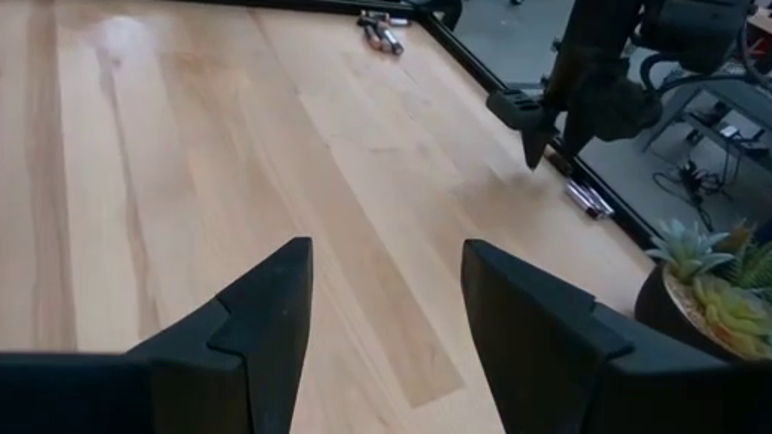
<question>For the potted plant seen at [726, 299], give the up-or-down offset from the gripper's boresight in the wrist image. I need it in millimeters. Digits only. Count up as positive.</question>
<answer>-165</answer>
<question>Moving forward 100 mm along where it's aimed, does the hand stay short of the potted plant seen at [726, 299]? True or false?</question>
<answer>true</answer>
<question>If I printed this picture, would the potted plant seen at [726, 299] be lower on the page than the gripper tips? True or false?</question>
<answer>true</answer>
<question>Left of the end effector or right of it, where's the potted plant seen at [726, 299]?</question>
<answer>right</answer>
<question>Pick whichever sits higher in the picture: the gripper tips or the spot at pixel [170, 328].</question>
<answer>the gripper tips</answer>
